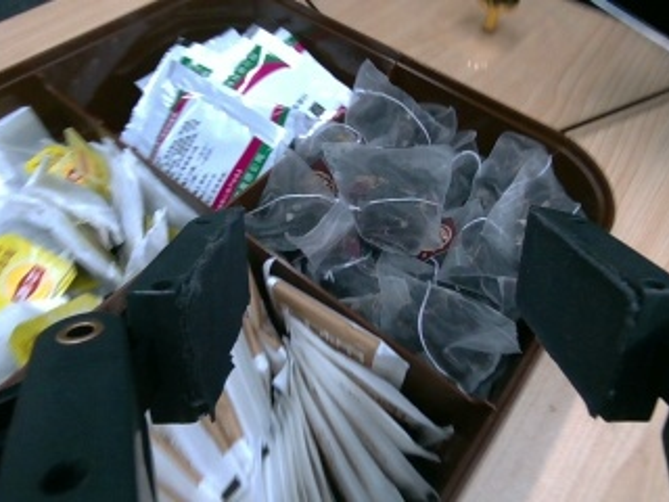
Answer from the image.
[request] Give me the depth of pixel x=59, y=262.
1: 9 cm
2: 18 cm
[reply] 2
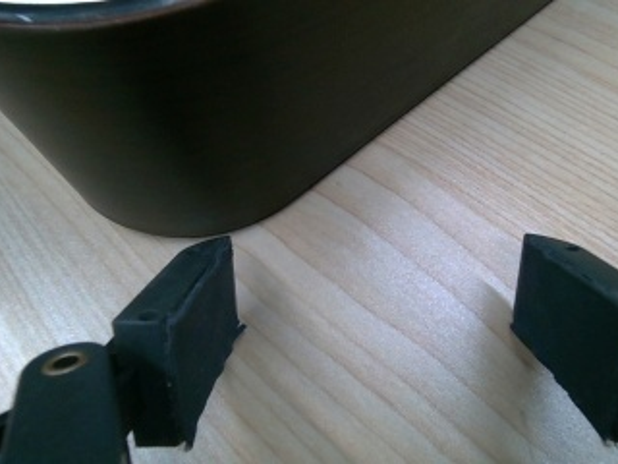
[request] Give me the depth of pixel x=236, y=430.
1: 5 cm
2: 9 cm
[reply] 2
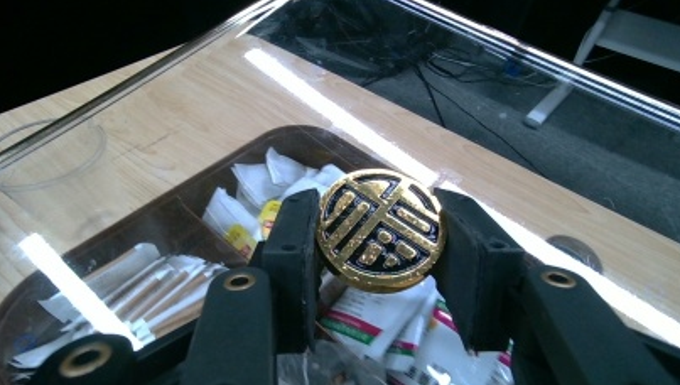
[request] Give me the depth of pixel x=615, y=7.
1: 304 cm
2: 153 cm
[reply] 2
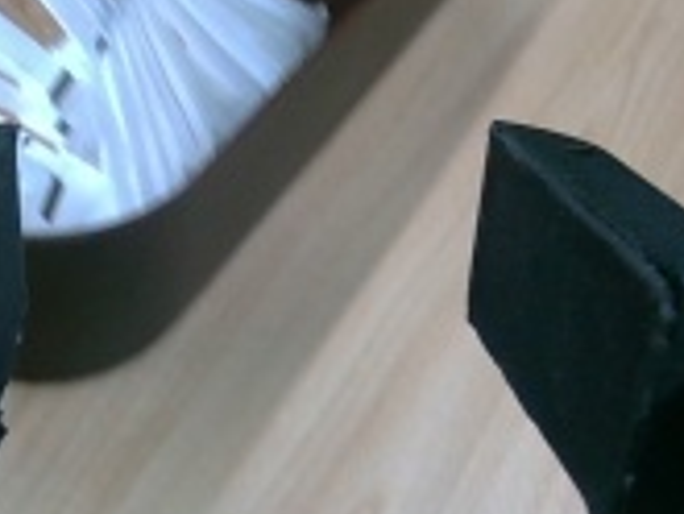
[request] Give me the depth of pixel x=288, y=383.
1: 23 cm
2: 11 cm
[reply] 1
